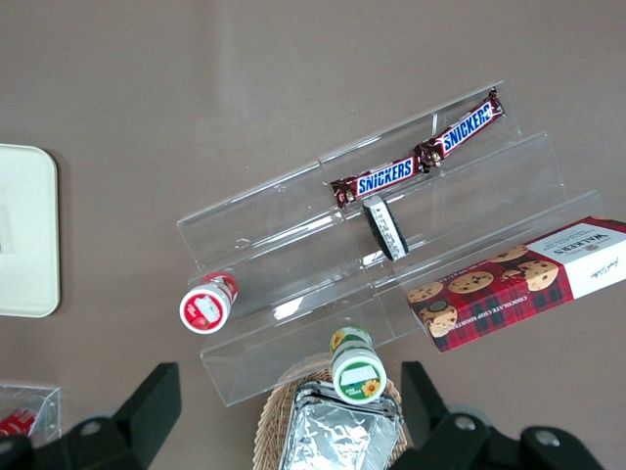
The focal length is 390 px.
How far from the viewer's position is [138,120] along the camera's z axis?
0.553 m

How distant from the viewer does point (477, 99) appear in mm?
552

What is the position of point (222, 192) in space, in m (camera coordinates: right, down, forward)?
(-0.141, -0.058, 0.568)

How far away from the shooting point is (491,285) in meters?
0.380

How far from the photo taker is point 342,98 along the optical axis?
557mm

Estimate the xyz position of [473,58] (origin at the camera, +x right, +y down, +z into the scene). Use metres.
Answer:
(0.219, -0.246, 0.553)

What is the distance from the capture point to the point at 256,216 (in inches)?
22.52

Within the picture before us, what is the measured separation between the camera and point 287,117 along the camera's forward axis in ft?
1.831

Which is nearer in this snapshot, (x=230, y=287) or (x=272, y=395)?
(x=230, y=287)

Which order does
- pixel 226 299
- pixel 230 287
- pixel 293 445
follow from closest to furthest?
1. pixel 226 299
2. pixel 230 287
3. pixel 293 445

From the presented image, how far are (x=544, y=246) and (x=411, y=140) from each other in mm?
237

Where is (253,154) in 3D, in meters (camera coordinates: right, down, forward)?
(-0.095, -0.113, 0.564)

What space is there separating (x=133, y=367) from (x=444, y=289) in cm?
48.9

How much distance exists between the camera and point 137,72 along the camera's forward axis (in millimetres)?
545

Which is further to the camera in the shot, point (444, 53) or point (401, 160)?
point (444, 53)

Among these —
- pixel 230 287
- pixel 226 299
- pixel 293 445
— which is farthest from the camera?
pixel 293 445

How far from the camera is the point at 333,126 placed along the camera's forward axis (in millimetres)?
562

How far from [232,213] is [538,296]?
0.399 m

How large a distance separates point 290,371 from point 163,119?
39.1 cm

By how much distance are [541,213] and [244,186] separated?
43.0cm

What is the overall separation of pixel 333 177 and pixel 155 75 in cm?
28.7

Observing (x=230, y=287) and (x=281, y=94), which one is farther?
(x=281, y=94)

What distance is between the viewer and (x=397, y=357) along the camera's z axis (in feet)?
2.035
